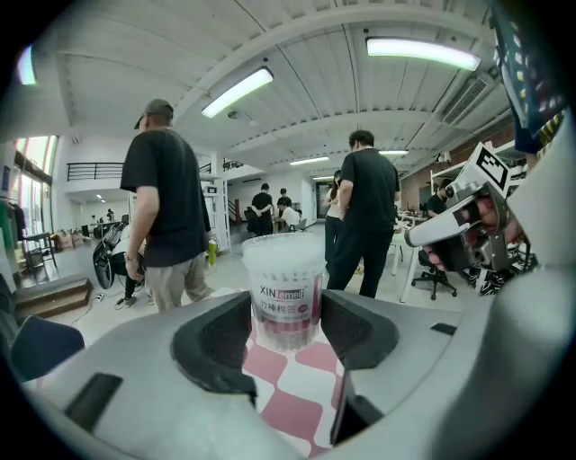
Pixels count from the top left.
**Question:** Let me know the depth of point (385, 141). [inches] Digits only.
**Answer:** 113.4

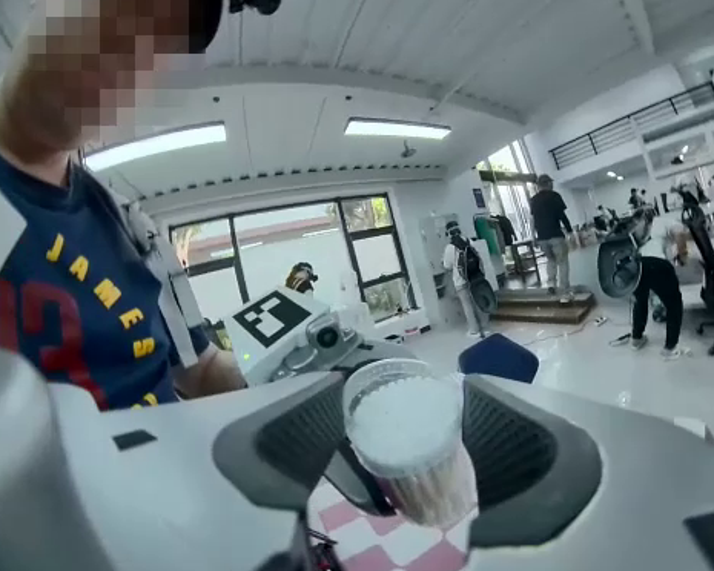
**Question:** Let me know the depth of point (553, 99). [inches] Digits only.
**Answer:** 67.0

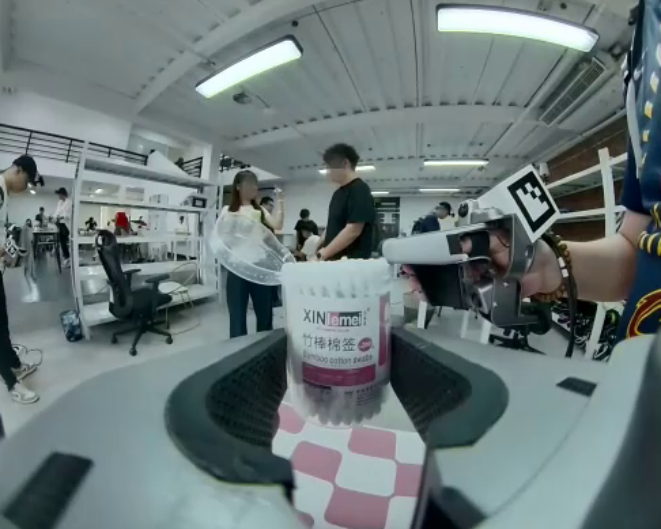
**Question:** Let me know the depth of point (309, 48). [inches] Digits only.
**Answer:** 50.4

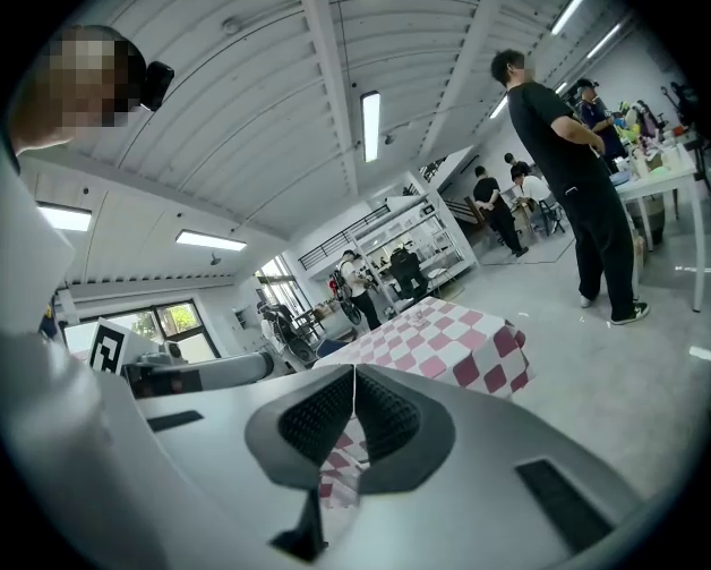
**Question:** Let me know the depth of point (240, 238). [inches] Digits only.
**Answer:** 111.4

